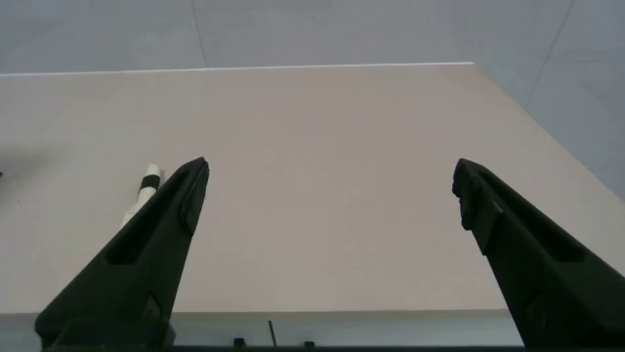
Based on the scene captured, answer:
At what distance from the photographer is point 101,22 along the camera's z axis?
67.0 centimetres

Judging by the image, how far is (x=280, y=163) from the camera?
44.4cm

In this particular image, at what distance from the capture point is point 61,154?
1.485ft

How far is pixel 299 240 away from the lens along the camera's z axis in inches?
13.80

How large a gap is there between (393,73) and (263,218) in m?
0.460

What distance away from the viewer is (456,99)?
58.0cm

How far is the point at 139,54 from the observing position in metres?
0.708

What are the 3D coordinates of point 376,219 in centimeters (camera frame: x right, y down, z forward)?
(7.7, 5.0, 37.3)

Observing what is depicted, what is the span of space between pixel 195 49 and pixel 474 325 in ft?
2.357

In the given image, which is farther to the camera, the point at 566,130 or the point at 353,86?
the point at 566,130

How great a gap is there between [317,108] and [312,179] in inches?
7.34

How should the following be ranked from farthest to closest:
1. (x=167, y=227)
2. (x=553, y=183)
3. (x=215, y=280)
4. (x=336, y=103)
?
1. (x=336, y=103)
2. (x=553, y=183)
3. (x=215, y=280)
4. (x=167, y=227)

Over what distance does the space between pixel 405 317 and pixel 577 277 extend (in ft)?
0.878

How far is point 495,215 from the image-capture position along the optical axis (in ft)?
0.311

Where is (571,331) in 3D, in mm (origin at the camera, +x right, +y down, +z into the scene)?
(55, 33, 67)

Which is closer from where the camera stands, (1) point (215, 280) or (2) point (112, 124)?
(1) point (215, 280)

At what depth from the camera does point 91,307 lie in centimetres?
6.4

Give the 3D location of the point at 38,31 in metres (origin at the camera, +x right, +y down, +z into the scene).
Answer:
(-0.596, -0.318, 0.690)

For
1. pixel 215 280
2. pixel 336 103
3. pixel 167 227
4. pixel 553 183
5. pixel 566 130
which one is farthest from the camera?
pixel 566 130

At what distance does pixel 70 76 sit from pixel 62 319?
2.545 feet

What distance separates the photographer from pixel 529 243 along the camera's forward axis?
0.264ft

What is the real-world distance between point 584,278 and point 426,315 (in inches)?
10.53

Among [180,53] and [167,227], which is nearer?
[167,227]
